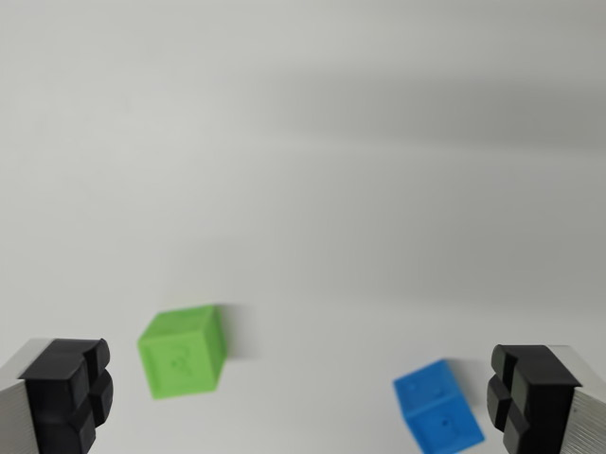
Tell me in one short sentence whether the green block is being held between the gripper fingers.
No, the green block is not being held by the gripper.
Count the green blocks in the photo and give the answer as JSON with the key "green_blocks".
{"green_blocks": 1}
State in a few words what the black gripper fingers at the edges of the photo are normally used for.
Grasping and holding objects
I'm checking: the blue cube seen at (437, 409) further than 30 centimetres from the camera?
Yes
